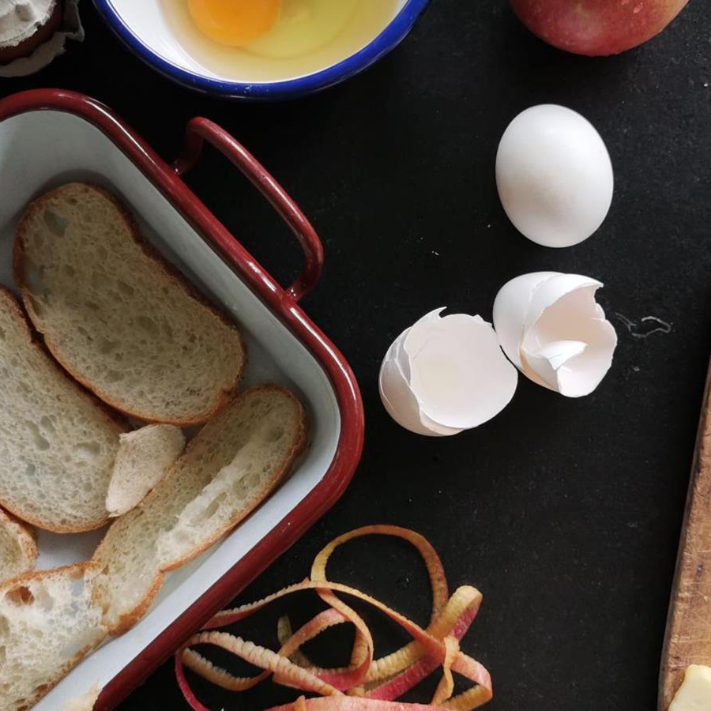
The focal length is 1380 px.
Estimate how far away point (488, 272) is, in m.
0.579
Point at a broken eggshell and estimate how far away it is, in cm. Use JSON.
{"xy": [445, 375], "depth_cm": 56.2}
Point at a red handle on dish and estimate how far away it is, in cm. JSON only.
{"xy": [263, 186], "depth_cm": 50.4}
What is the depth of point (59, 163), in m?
0.551
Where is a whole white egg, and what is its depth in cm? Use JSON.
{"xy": [554, 176], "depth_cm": 53.2}
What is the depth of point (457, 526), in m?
0.579
